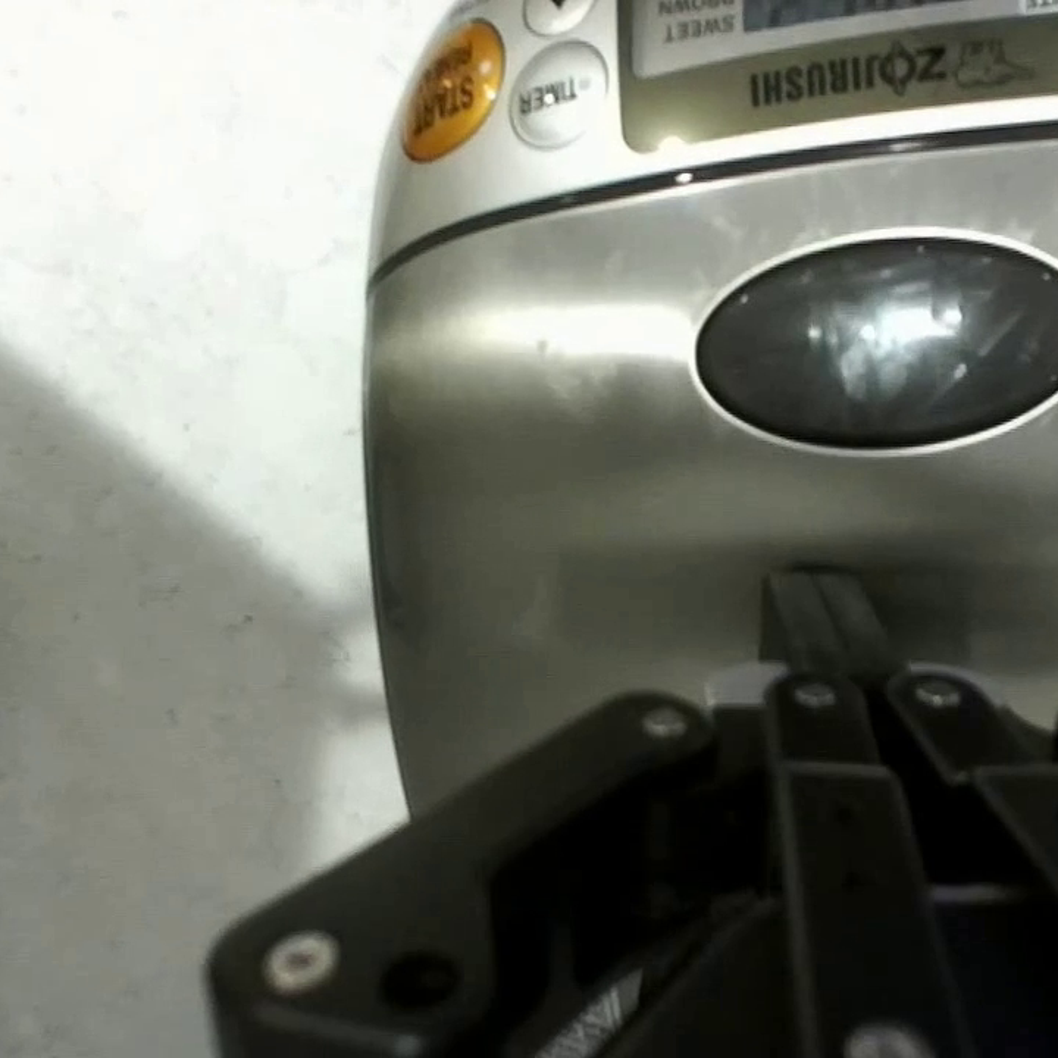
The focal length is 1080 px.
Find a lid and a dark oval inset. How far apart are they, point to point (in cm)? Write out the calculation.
Lid: at (562, 542), depth ≈ 18.9 cm
Dark oval inset: at (898, 343), depth ≈ 16.4 cm
Difference in the image plane ≈ 6.1 cm
Depth difference = 18.9 - 16.4 = 2.5 cm
Total distance = √(difference in the image plane² + depth difference²) = √(6.1² + 2.5²) = 6.6 cm
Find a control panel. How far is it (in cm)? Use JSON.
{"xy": [914, 81], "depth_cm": 16.6}
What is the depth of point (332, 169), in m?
0.37
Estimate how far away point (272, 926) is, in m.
0.09
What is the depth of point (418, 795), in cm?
23.3
